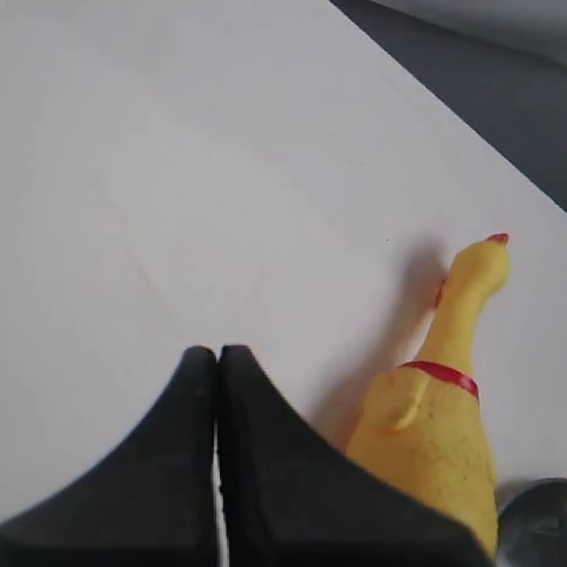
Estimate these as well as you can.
For alignment with the chicken at (438, 414), what lateral step should the arm take (m)? A rough figure will do.
Measured sideways from the fingers, the position of the chicken at (438, 414) is 0.13 m right.
How far past the fingertips, in the pointing direction, is the chicken at (438, 414) (m)? A rough figure will do.
The forward distance from the fingertips along the tool axis to the chicken at (438, 414) is 0.18 m.
